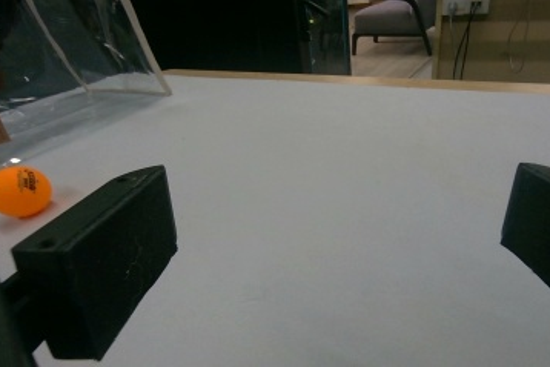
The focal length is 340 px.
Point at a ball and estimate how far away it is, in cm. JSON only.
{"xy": [19, 191], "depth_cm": 24.9}
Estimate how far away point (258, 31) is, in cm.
107.8
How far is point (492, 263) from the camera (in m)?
0.172
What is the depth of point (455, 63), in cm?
136.0
